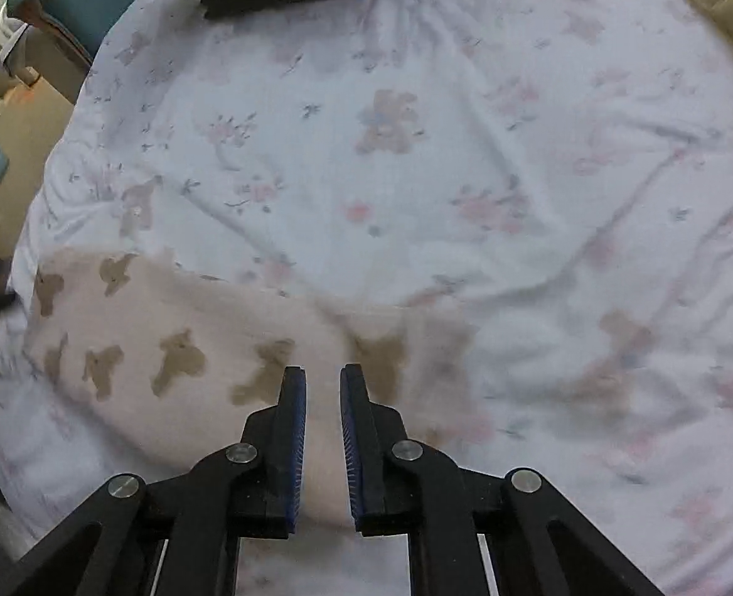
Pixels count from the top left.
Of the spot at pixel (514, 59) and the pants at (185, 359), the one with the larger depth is the spot at pixel (514, 59).
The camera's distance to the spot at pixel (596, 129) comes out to 9.4 inches.
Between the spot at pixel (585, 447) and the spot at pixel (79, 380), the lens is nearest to the spot at pixel (585, 447).
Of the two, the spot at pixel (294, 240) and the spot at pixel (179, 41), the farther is the spot at pixel (179, 41).
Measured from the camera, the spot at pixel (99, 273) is 10.0 inches away.
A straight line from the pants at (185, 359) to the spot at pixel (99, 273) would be 4.8 inches long.
